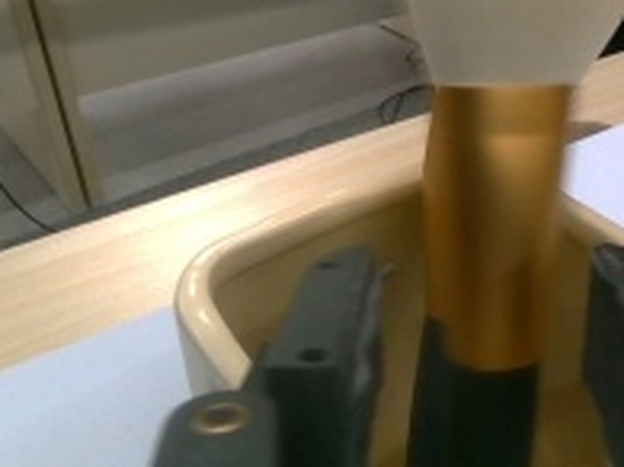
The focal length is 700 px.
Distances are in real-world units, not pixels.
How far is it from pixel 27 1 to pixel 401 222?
125.1 centimetres

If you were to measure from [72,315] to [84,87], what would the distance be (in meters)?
1.154

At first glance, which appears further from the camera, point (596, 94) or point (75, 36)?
point (75, 36)

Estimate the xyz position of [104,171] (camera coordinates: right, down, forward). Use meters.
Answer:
(-0.412, -0.124, 1.489)

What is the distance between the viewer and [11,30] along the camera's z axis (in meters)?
1.244

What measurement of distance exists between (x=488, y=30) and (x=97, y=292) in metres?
0.240

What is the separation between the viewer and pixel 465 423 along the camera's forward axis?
0.122 meters

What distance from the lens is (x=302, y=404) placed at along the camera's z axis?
2.86 inches

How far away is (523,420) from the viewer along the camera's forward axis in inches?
4.75

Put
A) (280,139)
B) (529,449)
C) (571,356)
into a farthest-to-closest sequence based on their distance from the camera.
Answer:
(280,139), (571,356), (529,449)

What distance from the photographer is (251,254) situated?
0.432 ft

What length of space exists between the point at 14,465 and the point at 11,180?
1310 millimetres

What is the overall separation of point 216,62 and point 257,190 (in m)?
1.184

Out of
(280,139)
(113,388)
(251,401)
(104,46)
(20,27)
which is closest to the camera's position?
(251,401)

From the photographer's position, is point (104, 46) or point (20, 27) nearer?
point (20, 27)

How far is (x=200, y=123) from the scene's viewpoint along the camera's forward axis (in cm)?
161.6

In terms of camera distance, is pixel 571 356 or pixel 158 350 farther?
pixel 158 350

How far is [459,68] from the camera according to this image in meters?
0.128

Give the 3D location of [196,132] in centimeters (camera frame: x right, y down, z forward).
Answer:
(-24.9, -22.3, 161.6)

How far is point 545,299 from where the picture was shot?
11.6 cm

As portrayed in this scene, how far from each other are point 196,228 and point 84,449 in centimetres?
14.7

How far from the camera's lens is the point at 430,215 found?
0.132 metres

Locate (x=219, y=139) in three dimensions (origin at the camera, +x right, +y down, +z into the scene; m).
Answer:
(-0.206, -0.216, 1.658)
